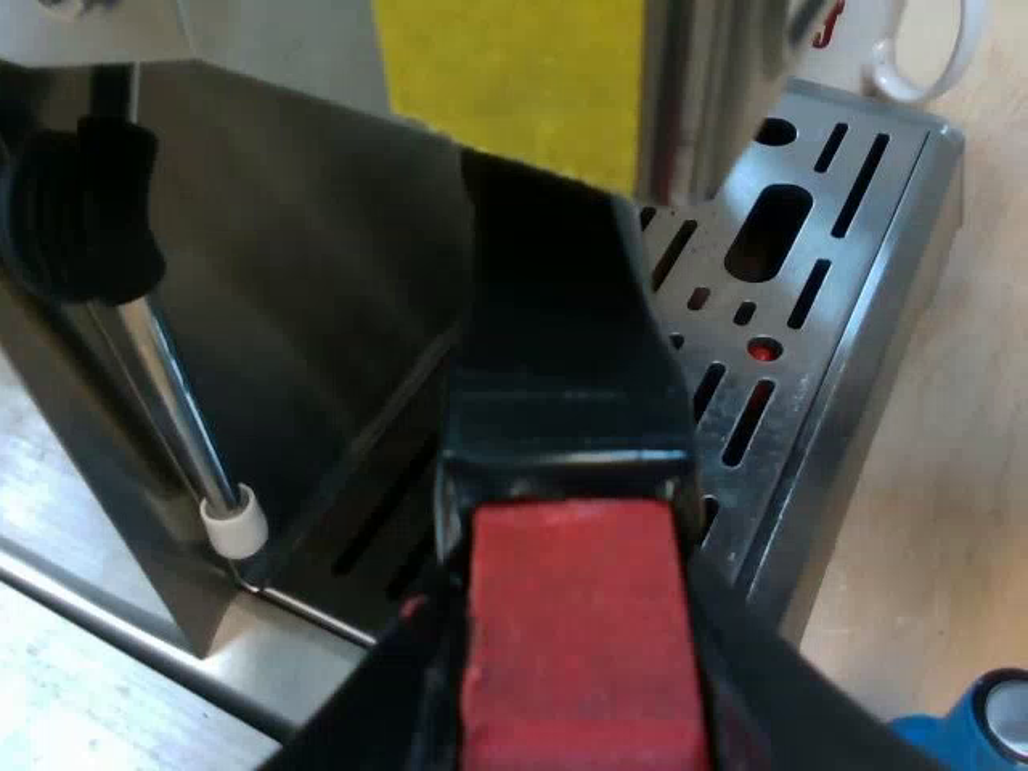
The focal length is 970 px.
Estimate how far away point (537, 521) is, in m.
0.092
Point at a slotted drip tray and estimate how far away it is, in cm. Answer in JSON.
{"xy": [794, 281], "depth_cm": 32.6}
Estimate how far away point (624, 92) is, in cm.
8.1
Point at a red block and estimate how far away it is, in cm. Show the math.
Position in the image: (580, 678)
Edge pixels: (471, 635), (689, 635)
Apparent size = 689 − 471 = 218 px
True size ≈ 1.9 cm
Depth = focal length × true size ÷ apparent size = 970 × 1.9 ÷ 218 = 8.5 cm
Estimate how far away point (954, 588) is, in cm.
31.5
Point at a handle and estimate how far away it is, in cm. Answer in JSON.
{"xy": [890, 81], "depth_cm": 47.0}
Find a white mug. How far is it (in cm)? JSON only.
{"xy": [852, 55], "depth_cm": 46.6}
